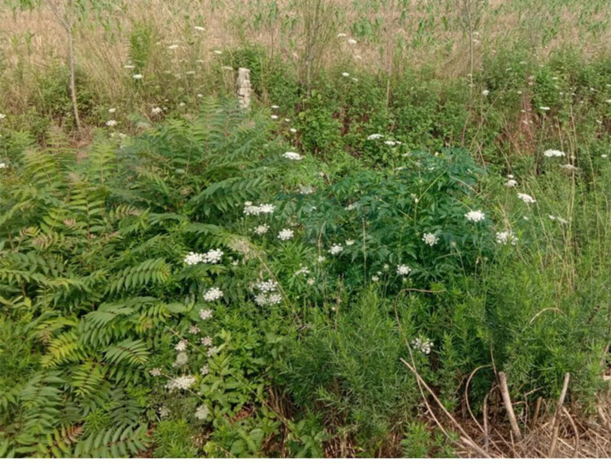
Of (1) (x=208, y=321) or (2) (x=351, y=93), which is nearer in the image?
(1) (x=208, y=321)

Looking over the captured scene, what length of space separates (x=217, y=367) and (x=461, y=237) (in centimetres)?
147

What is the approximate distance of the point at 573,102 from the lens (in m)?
7.19

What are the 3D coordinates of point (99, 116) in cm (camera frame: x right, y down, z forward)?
(-228, -127, 636)

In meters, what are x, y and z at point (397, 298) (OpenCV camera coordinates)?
(0.49, 0.35, 3.04)

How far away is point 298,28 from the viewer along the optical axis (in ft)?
29.5

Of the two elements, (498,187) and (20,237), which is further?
(498,187)

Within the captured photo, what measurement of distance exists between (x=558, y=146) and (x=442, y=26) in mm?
4127

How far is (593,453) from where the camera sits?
2.59 meters

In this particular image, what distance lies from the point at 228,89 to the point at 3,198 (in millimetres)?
3468

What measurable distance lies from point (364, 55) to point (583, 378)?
20.3 feet

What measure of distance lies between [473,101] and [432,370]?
4590 mm

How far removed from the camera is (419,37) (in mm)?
8117

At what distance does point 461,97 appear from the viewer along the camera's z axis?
265 inches

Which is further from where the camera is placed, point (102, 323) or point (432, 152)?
point (432, 152)

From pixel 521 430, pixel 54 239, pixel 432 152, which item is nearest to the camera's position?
pixel 521 430

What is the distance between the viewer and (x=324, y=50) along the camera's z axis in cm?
723

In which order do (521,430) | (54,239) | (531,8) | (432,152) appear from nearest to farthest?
1. (521,430)
2. (54,239)
3. (432,152)
4. (531,8)

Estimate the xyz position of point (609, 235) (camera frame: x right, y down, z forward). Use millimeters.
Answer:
(2010, 22, 3799)

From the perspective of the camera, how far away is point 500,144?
22.0ft

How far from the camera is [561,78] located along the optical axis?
725cm

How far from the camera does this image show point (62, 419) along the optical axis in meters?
2.70

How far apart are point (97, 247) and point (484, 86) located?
5483 mm
